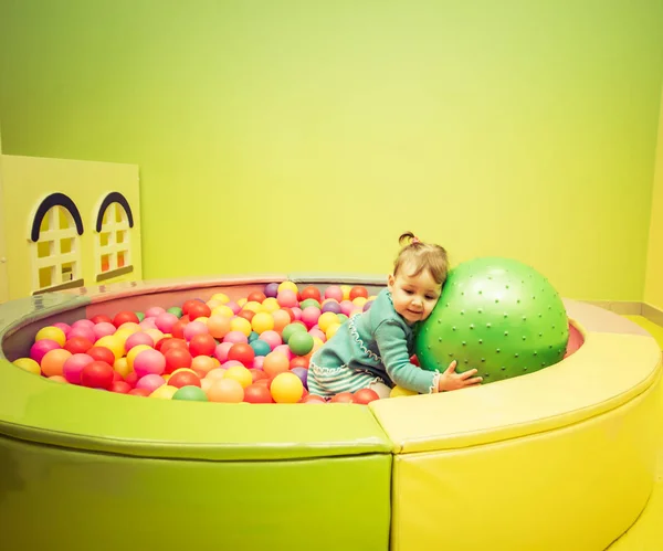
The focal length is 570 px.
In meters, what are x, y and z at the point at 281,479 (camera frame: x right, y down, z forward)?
(-0.08, 0.31, 0.86)

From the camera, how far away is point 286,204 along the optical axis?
344 cm

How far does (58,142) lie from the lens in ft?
11.7

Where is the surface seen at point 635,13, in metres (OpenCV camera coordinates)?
(1.68, -1.44, 3.13)

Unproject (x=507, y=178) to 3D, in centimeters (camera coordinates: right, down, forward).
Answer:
(103, -57, 332)

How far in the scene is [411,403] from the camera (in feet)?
3.30

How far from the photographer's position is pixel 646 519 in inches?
48.1

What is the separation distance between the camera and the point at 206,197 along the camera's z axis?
11.4 ft

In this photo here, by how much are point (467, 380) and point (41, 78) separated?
3.38m

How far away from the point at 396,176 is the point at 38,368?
2283 millimetres

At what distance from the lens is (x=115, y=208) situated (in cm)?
315

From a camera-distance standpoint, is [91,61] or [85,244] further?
[91,61]

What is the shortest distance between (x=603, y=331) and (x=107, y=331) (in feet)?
5.23

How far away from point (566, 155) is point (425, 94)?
2.90ft

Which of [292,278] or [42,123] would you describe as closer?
[292,278]

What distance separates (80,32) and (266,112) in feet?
4.08

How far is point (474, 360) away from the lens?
1333 mm

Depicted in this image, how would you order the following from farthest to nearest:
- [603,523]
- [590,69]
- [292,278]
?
1. [590,69]
2. [292,278]
3. [603,523]

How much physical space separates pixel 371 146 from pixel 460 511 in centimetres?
271

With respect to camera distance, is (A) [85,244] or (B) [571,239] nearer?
(A) [85,244]

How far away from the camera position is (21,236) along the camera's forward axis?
2.33m

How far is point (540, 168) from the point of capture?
330cm

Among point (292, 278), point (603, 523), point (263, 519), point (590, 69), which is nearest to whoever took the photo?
point (263, 519)
